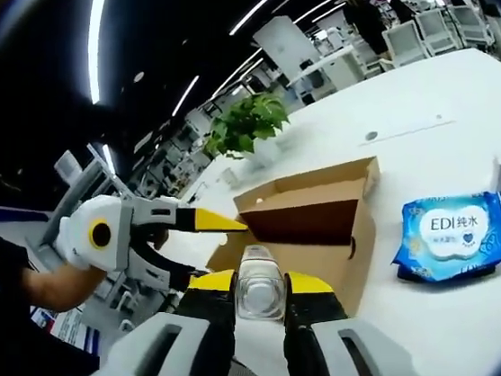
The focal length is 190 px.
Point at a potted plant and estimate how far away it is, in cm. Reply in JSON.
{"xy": [246, 128], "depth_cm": 68.7}
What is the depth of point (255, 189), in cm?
49.6
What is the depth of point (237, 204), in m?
0.45
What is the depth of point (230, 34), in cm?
349.4
